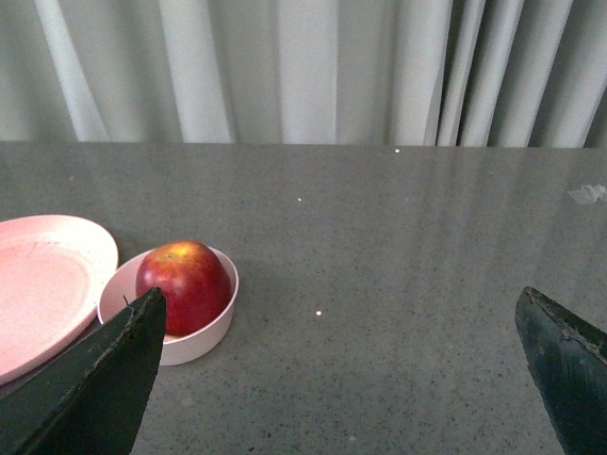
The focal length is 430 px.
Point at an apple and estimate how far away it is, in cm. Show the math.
Pixel: (191, 276)
Endpoints: (155, 249), (213, 320)
Size in pixels = √((213 − 155)² + (320 − 249)²) = 92 px
True size ≈ 7.8 cm
Depth = focal length × true size ÷ size in pixels = 430 × 7.8 ÷ 92 = 36.5 cm
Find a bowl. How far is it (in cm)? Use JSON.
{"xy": [183, 348], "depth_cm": 34.2}
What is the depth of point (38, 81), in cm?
71.3
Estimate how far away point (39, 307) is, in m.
0.406
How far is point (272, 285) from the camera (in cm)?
43.5
